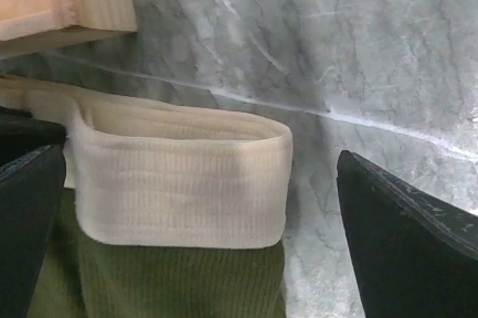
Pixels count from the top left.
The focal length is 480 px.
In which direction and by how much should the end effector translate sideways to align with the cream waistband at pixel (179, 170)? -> Left 0.6 cm.
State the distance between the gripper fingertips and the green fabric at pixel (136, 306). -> About 5.8 cm.
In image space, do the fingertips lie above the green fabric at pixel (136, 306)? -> Yes.
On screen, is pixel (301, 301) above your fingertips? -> No.
